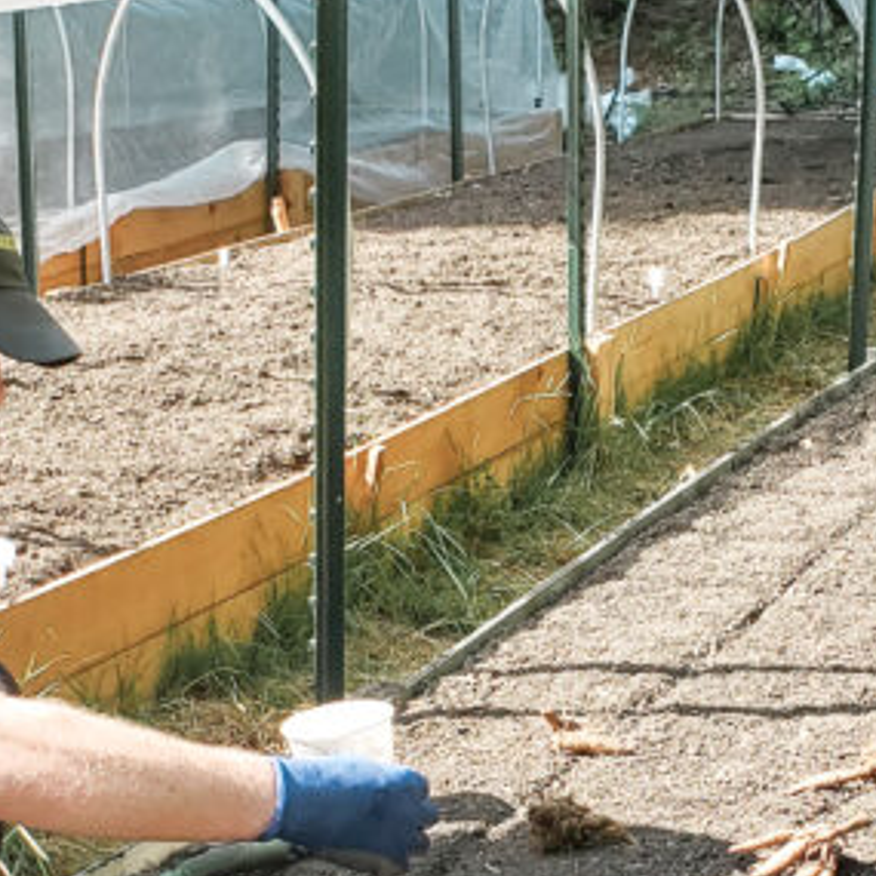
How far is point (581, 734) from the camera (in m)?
3.98
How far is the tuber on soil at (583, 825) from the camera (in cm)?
352.9
